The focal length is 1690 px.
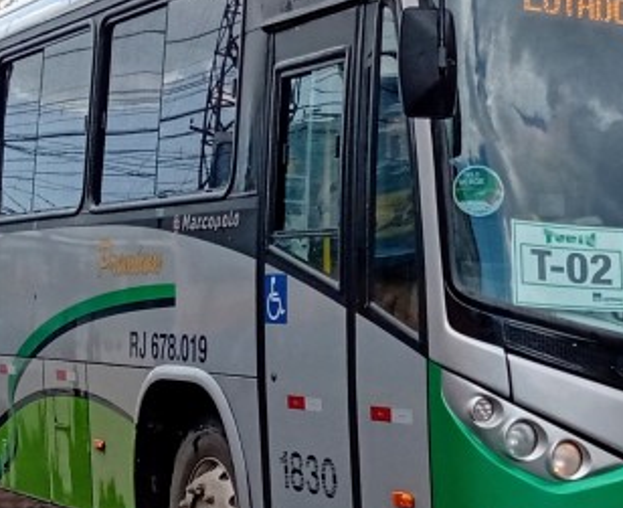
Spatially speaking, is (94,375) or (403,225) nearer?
(403,225)

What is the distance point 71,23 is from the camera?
9772 mm

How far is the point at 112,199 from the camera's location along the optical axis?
895cm

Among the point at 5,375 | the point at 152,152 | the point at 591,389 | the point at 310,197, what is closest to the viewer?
the point at 591,389

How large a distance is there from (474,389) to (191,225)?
2.39 m

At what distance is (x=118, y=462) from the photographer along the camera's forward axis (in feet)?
28.3

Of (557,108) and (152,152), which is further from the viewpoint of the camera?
(152,152)

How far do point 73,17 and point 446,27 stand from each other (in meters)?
4.17

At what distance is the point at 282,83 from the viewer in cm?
739

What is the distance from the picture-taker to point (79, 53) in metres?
9.60

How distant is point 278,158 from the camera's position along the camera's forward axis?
7345mm

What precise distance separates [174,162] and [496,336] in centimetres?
275

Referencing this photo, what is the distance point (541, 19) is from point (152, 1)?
2.92 m

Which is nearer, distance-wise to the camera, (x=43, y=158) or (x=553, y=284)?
(x=553, y=284)

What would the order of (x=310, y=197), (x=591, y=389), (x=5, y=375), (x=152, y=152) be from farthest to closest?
(x=5, y=375) > (x=152, y=152) > (x=310, y=197) > (x=591, y=389)

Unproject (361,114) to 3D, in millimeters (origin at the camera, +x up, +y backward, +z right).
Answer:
(554, -6698, 197)

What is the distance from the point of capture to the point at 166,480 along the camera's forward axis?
8348mm

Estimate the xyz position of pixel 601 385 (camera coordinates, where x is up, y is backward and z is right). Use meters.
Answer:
(-0.47, -6.00, 1.04)

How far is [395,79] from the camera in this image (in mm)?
6544

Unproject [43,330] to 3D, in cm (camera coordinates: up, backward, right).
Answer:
(-44, -975, -154)

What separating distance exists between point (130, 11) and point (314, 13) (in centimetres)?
213

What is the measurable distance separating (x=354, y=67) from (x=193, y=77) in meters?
1.62

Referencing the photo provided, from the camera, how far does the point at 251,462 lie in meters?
7.37
